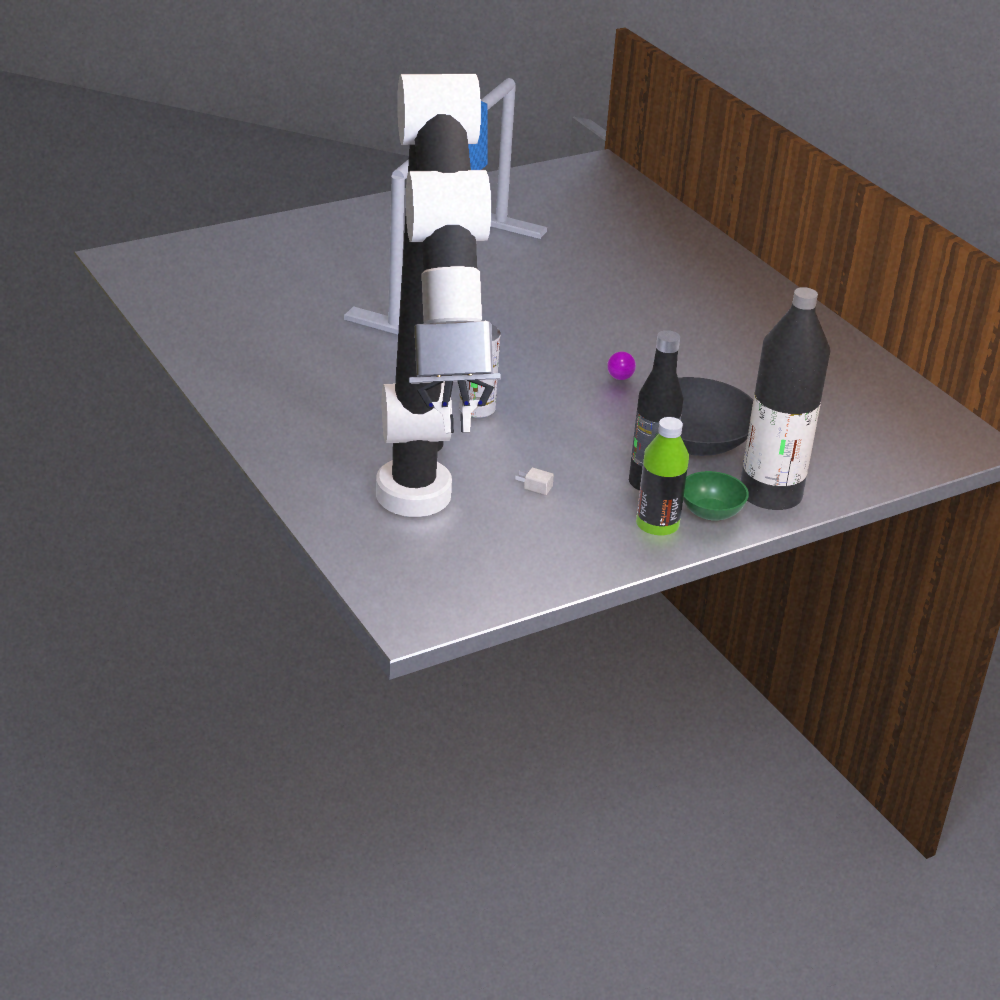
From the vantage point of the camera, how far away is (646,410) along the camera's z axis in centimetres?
238.1

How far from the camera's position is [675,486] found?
2.328m

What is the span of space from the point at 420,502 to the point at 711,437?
46.9cm

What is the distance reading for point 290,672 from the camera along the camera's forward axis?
3.350m

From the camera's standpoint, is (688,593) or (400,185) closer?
(400,185)

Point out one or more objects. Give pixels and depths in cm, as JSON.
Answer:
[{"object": "plug", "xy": [536, 480], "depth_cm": 242.2}, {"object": "bowl", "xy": [714, 495], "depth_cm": 244.2}]

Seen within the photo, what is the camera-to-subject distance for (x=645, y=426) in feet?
7.855

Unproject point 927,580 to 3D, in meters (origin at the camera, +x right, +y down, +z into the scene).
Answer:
(0.684, 0.129, 2.861)

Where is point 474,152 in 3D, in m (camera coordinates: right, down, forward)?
(-0.040, -0.551, 2.835)

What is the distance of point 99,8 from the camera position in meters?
5.338

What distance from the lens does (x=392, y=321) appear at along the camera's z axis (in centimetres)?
275.5

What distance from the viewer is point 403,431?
90.59 inches

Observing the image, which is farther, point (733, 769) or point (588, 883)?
point (733, 769)

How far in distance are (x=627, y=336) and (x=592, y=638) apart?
0.864 meters

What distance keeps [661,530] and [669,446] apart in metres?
0.126

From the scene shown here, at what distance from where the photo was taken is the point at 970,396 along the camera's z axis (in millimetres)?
2665

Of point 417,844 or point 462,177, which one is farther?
point 417,844

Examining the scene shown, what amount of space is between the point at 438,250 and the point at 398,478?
1.672ft
